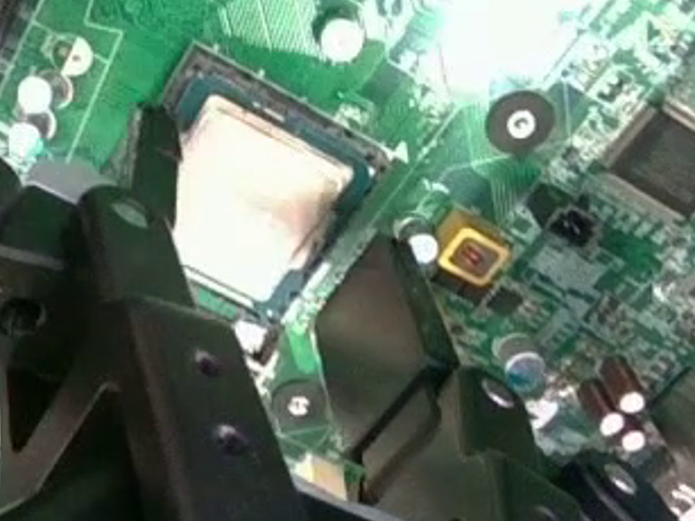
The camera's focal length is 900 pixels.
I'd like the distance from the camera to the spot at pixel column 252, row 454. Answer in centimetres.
8.0 centimetres

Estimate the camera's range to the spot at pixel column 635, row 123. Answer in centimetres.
17.3 centimetres

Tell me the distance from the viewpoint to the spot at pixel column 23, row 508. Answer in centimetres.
6.9 centimetres

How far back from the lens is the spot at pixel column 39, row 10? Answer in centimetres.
14.9 centimetres

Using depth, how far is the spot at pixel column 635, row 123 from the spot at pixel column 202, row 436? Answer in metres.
0.121 metres

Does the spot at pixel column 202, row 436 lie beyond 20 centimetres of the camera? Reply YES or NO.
NO

